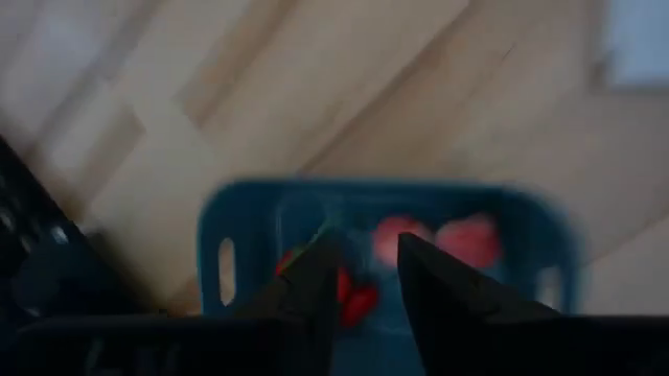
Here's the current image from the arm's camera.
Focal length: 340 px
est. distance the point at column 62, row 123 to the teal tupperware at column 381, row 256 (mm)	248
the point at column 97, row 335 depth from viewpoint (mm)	35
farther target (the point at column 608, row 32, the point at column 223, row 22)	point at column 223, row 22
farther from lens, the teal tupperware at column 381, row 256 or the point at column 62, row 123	point at column 62, row 123
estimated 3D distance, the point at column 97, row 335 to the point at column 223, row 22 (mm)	209
